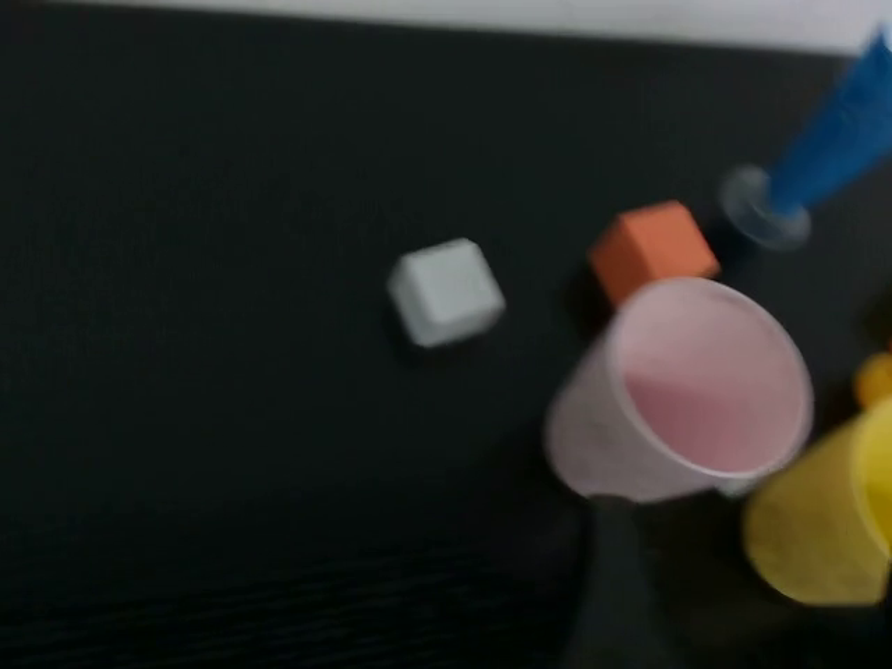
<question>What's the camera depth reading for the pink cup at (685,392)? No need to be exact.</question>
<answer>~35cm</answer>
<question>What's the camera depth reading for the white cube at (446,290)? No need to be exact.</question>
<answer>~37cm</answer>
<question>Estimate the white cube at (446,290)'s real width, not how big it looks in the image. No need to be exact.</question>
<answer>~5cm</answer>
